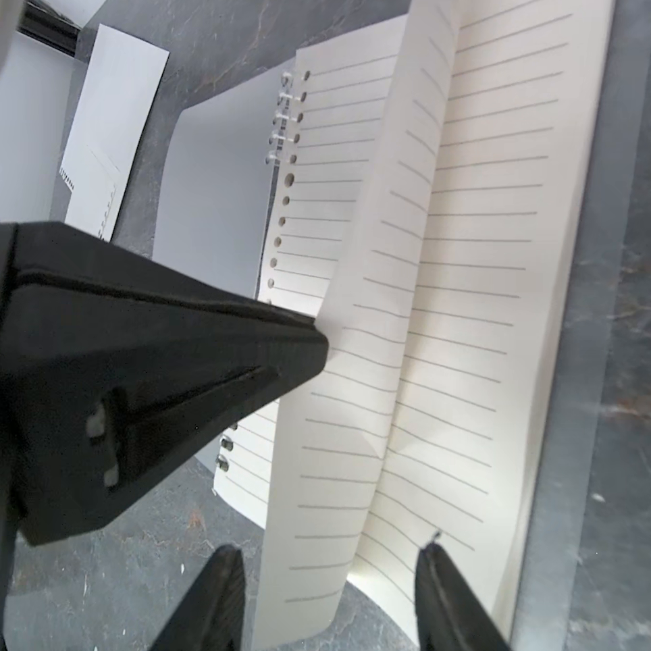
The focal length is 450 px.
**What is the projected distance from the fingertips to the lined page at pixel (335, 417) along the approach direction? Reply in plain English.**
The forward offset of the lined page at pixel (335, 417) from the gripper's fingertips along the gripper's axis is 5.6 cm.

